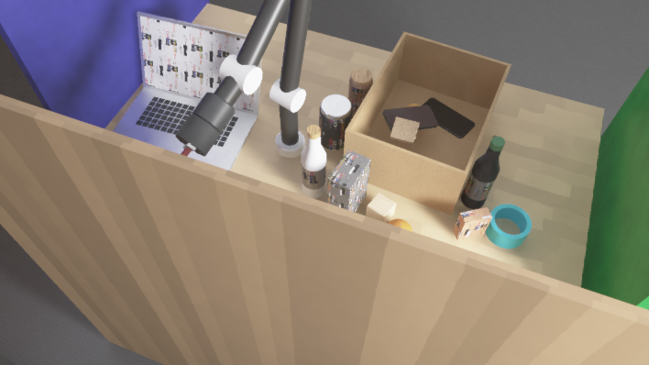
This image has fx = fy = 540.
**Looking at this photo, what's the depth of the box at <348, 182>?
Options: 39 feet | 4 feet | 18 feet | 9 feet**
4 feet

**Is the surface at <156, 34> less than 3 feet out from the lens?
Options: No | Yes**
No

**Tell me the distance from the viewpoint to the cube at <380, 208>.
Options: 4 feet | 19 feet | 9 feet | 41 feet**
4 feet

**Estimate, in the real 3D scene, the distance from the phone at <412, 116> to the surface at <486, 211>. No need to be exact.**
1 foot

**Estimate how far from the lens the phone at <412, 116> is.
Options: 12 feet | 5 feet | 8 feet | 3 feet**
5 feet

